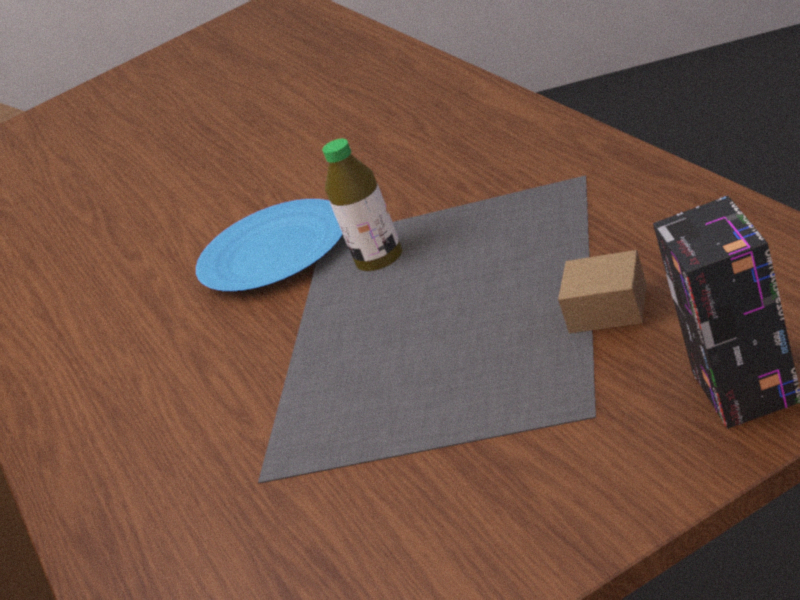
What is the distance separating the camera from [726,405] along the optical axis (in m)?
1.16

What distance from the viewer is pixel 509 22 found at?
3.94 metres

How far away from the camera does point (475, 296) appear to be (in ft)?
4.83

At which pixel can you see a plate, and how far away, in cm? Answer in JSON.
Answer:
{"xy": [269, 245], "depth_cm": 171.7}

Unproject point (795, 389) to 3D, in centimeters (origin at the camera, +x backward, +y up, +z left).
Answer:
(-115.9, -7.6, -33.5)

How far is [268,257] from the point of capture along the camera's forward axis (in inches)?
66.58

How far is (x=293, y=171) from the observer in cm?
189.1

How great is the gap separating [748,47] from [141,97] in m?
2.10

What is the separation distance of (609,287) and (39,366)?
731 mm

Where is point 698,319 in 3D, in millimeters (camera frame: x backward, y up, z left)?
(-1111, -16, -243)

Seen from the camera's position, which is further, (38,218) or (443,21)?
(443,21)

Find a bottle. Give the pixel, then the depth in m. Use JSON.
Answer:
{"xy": [360, 209], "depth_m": 1.544}

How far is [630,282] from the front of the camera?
1319 mm

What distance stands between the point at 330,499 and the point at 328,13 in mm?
1314

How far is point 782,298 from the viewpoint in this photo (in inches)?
51.01

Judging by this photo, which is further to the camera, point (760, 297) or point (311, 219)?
point (311, 219)

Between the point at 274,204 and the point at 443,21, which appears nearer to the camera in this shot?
the point at 274,204

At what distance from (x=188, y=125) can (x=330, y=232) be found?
580 mm

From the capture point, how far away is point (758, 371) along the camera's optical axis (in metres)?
1.14
